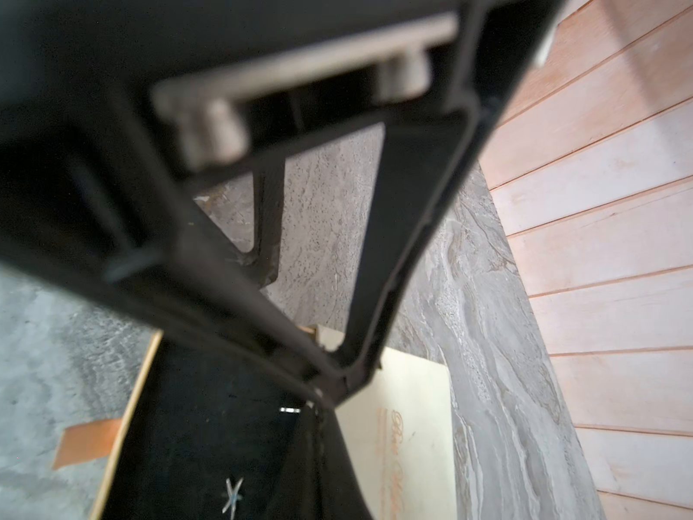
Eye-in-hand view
I need the depth offset of pixel <515, 242> relative to pixel <637, 123>, please.
Answer:
8.5cm
How far does pixel <603, 22> lie from the point of view of this shot?
Answer:
33.5cm
Find the distance between pixel <653, 329> and the camera.
Answer:
33.3cm
What's the camera's distance to pixel <545, 128>?
Answer:
37.9cm
